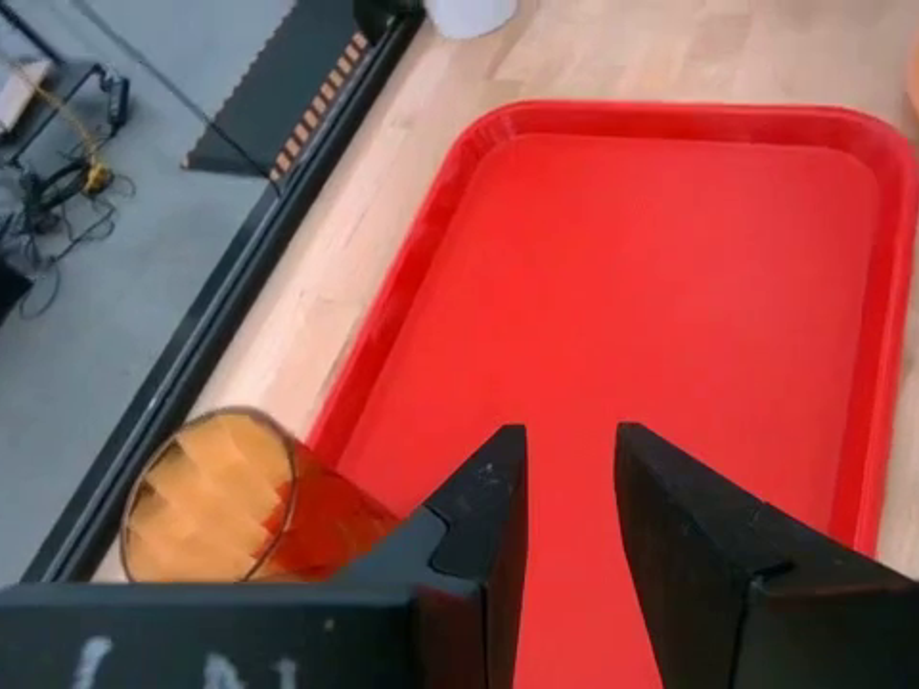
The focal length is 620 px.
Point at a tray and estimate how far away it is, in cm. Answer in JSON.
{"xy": [651, 268], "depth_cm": 44.6}
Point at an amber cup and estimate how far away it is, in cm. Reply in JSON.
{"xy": [247, 513], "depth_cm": 32.3}
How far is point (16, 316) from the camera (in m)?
2.212
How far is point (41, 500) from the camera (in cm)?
177.9
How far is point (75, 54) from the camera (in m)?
2.720
